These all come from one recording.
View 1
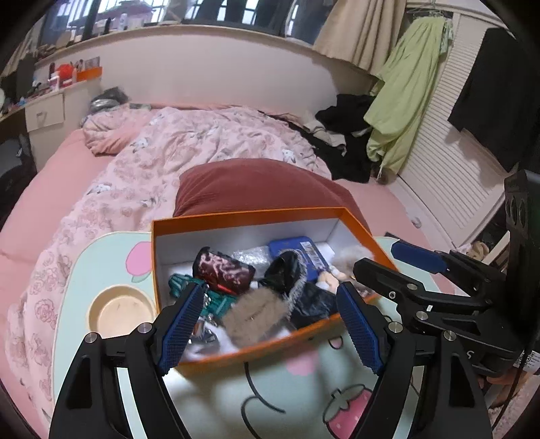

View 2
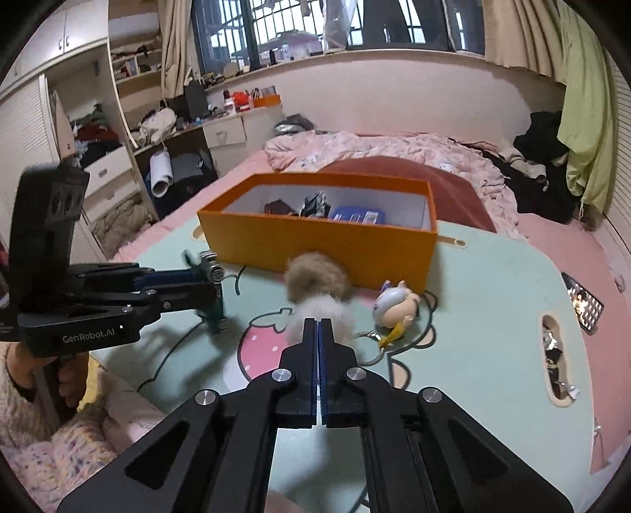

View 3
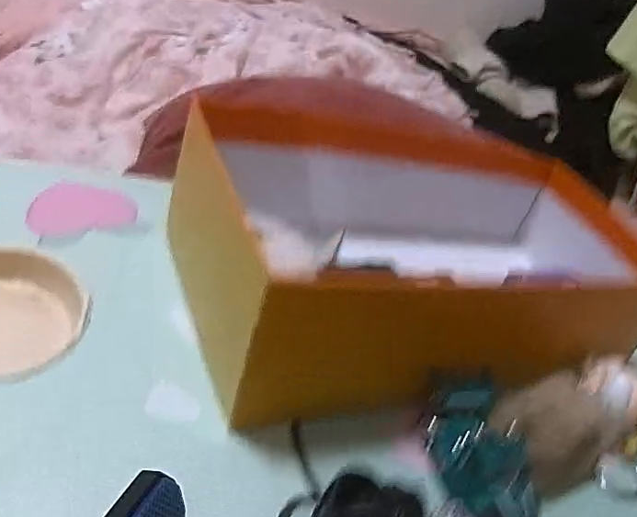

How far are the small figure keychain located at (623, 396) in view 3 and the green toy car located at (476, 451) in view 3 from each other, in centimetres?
Around 7.6 cm
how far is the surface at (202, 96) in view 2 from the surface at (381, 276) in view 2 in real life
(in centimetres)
Around 220.1 cm
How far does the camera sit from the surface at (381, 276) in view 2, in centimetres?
Around 21.8 cm
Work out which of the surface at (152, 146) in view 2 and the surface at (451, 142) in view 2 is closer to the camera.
The surface at (451, 142) in view 2
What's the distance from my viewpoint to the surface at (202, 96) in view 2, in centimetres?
Around 154.6 cm
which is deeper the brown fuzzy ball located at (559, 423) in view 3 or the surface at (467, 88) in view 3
The surface at (467, 88) in view 3
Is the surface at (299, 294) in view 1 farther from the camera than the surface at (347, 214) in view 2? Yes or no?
No
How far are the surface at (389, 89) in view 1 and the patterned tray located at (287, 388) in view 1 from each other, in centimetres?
Around 129.0 cm
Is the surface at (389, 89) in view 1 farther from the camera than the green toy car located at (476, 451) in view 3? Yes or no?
Yes
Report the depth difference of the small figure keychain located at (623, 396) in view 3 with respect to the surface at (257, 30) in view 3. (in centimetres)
Around -54.2 cm
